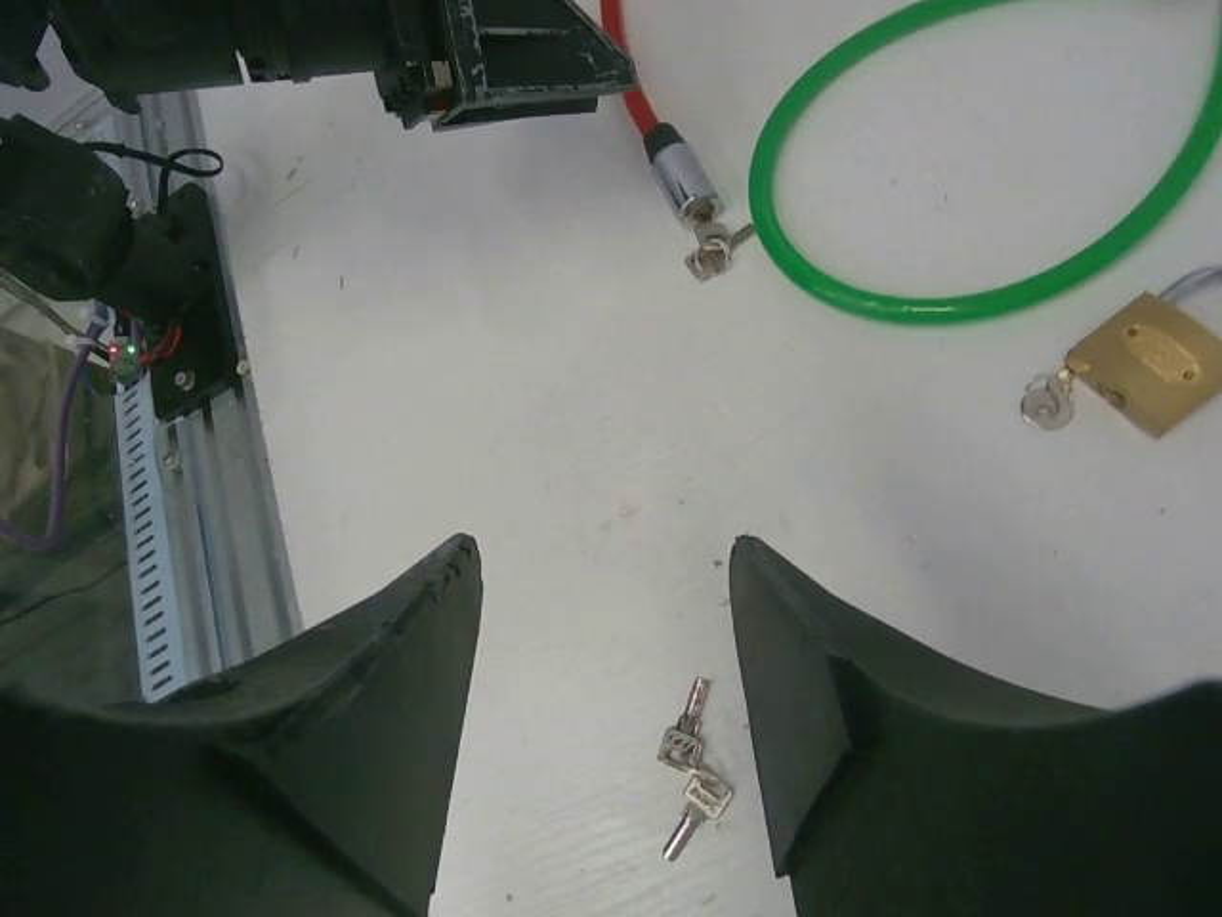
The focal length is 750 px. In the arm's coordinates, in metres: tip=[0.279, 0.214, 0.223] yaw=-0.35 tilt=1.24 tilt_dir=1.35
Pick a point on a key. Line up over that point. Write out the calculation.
Key: pixel (680, 753)
Going straight down, the gripper lands at: (765, 645)
Error right in the picture ≈ -0.040 m
Error up in the picture ≈ -0.045 m
Picture right, in the arm's axes = (cos(yaw), sin(yaw)) = (cos(-0.35), sin(-0.35)) = (0.939, -0.343)
Picture up, in the arm's axes = (-sin(yaw), cos(yaw)) = (0.343, 0.939)
Move = error right × picture right + error up × picture up = -0.040 × (0.939, -0.343) + (-0.045) × (0.343, 0.939) = (-0.053, -0.029) m
New position = tip + move = (0.279, 0.214) + (-0.053, -0.029) = (0.226, 0.185) m
Distance to move = √((-0.053)² + (-0.029)²) = 0.060 m
Lined up to begin with (within 0.02 m)? 0.060 ≥ 0.02, so no
